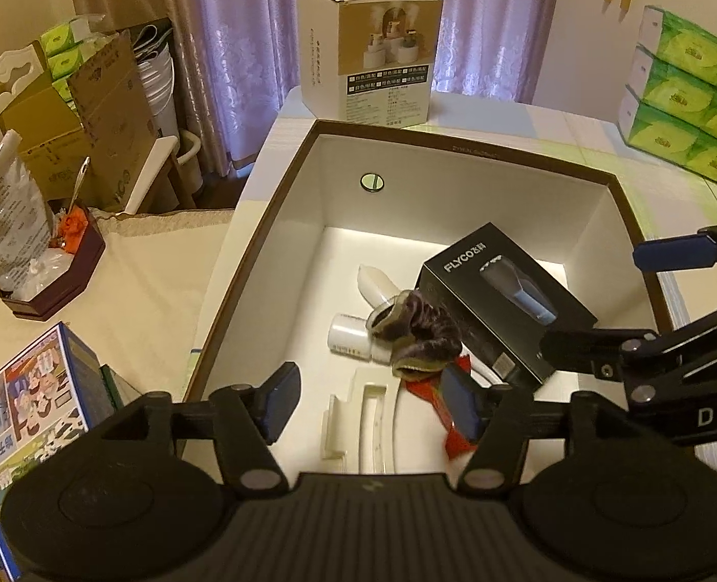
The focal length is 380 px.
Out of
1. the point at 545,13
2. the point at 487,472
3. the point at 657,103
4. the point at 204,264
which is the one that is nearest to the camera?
the point at 487,472

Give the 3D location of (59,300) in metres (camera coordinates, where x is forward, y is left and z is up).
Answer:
(0.589, 0.593, -0.023)

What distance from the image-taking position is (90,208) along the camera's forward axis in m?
0.74

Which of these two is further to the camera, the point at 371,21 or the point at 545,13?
the point at 545,13

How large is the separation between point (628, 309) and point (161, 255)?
28.79 inches

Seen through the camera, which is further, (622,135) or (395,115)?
(622,135)

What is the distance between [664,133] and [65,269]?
1.06 metres

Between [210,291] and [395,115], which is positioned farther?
[395,115]

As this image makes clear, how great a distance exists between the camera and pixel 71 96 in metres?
0.55

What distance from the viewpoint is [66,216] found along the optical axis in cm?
65.8

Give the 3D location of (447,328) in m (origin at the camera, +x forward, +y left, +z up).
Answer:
(0.237, -0.056, -0.024)

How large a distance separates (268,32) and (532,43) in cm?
86.2

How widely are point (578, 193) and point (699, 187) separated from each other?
421mm

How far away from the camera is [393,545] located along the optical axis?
0.154 feet

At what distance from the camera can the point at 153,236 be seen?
27.60 inches

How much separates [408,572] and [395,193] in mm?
277

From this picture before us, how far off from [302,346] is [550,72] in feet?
4.07

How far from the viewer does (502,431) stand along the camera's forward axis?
0.246 ft

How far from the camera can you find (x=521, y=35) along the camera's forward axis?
971 millimetres

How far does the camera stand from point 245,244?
0.33 meters

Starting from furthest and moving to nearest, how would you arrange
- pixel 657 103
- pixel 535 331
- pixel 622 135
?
pixel 622 135 > pixel 657 103 > pixel 535 331

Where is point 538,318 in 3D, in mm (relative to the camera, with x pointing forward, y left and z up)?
(240, -121, -19)

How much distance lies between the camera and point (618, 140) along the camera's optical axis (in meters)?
0.46
